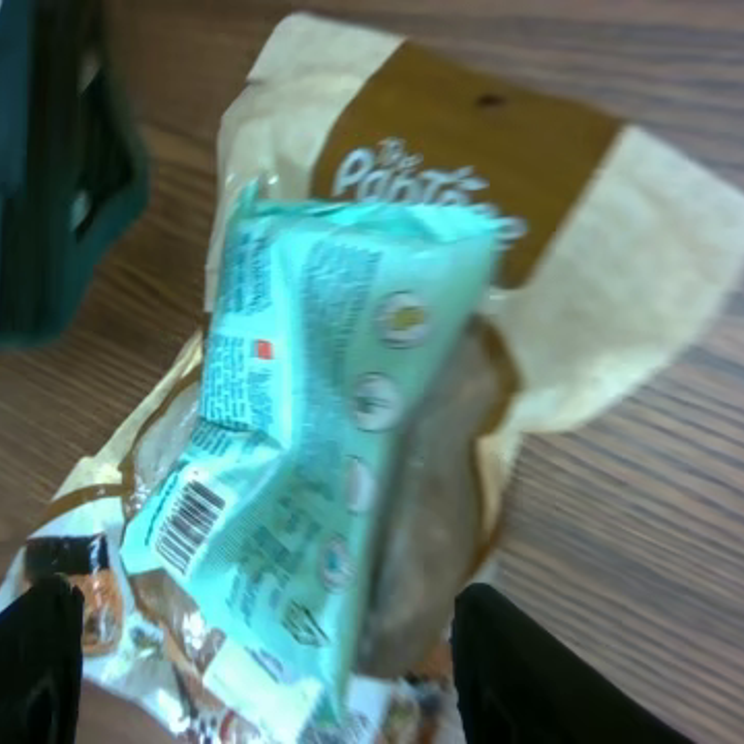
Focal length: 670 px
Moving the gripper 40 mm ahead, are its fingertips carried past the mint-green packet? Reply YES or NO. NO
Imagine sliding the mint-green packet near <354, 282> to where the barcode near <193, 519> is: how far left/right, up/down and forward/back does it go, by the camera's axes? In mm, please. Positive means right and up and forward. -42, -62, +26
